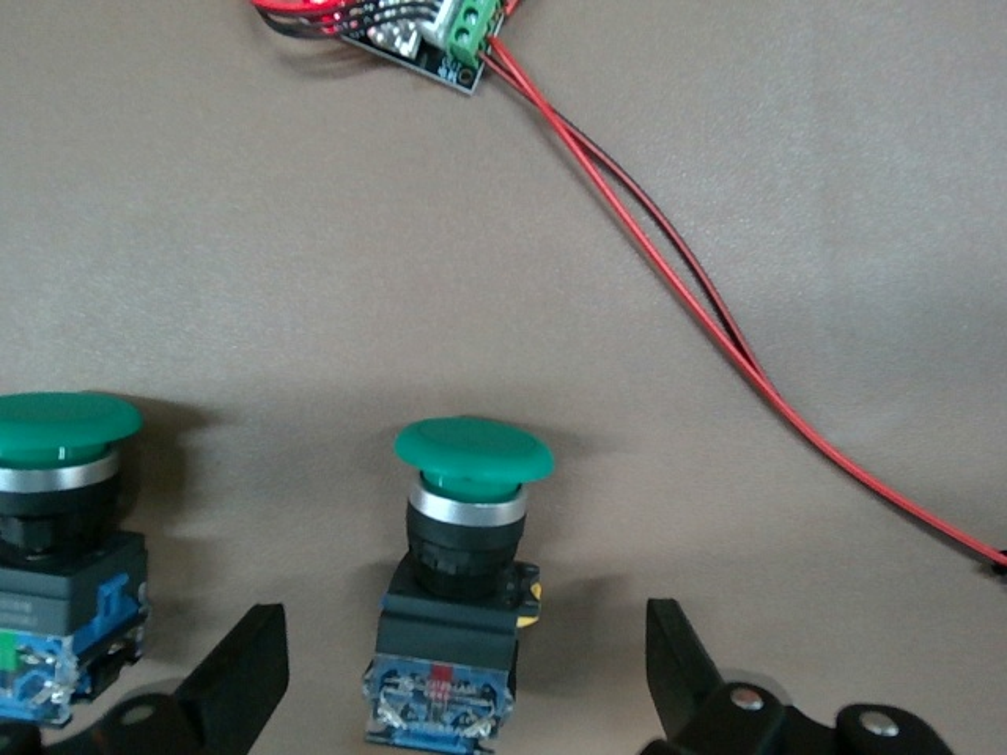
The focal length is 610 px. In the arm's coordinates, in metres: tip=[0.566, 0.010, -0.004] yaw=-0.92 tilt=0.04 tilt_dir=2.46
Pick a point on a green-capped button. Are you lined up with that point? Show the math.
Green-capped button: at (474, 460)
Where the gripper would land: (470, 614)
Gap right in the picture ≈ 0.004 m
Gap up in the picture ≈ 0.046 m
Picture right, in the arm's axes = (cos(yaw), sin(yaw)) = (cos(-0.92), sin(-0.92)) = (0.606, -0.796)
Picture up, in the arm's axes = (-sin(yaw), cos(yaw)) = (0.796, 0.606)
Move = gap right × picture right + gap up × picture up = 0.004 × (0.606, -0.796) + 0.046 × (0.796, 0.606) = (0.039, 0.025) m
New position = tip + move = (0.566, 0.010) + (0.039, 0.025) = (0.605, 0.035) m
Length of the move = √(0.039² + 0.025²) = 0.046 m
Lined up (within 0.02 m)? 0.046 ≥ 0.02, so no
